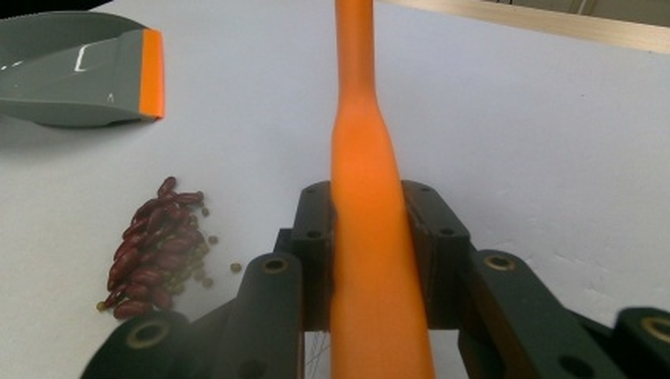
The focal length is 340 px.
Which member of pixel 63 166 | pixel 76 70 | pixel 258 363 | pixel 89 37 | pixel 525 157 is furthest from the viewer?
pixel 89 37

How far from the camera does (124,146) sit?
0.794 feet

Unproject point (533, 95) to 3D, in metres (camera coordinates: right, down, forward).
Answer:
(0.139, -0.065, 0.239)

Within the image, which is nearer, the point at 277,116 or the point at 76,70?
the point at 277,116

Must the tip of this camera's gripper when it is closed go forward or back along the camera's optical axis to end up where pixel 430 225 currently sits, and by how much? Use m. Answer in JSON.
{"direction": "back", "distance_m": 0.032}

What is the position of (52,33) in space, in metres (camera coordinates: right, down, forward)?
(-0.292, -0.161, 0.354)

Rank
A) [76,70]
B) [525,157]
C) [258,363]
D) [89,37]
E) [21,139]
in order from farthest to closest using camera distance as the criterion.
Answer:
[89,37] → [76,70] → [21,139] → [525,157] → [258,363]

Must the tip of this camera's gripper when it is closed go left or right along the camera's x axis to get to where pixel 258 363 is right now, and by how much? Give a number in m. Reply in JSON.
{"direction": "left", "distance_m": 0.020}

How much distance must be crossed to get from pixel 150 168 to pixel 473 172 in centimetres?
20.1

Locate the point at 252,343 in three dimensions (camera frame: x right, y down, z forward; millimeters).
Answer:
(-12, 23, 51)

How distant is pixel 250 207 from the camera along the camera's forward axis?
0.193 metres

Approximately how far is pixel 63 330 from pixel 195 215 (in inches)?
3.00

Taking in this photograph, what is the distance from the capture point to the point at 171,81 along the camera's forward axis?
0.980ft

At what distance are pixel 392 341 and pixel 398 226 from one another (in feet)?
0.098

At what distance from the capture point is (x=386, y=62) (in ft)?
0.941

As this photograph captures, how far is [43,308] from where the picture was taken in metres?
0.163

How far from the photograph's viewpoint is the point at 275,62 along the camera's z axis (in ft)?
0.999

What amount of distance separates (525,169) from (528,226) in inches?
1.59

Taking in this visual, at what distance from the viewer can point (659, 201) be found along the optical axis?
17.2cm

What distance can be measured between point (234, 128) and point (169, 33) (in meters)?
0.207

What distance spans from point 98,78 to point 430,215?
0.344m

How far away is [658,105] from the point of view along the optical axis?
22.0 cm

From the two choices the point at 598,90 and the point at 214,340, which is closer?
the point at 214,340

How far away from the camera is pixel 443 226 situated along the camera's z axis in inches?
3.11

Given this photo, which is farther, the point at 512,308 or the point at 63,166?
the point at 63,166

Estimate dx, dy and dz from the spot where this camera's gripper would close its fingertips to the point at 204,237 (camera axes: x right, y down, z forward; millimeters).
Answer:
(-78, 19, 69)

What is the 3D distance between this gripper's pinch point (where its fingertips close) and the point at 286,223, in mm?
79
